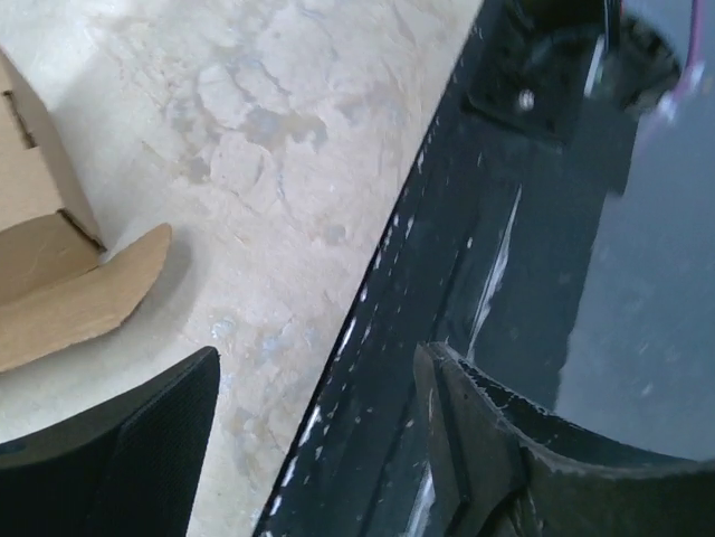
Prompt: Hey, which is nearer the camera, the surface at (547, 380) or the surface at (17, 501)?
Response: The surface at (17, 501).

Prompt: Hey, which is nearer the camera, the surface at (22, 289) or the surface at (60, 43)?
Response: The surface at (22, 289).

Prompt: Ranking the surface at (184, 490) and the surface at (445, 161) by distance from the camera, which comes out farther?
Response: The surface at (445, 161).

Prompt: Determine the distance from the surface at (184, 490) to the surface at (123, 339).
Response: About 12.5 cm.

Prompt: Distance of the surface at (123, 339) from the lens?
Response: About 22.1 cm.

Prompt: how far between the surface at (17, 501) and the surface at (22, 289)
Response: About 18.2 cm.

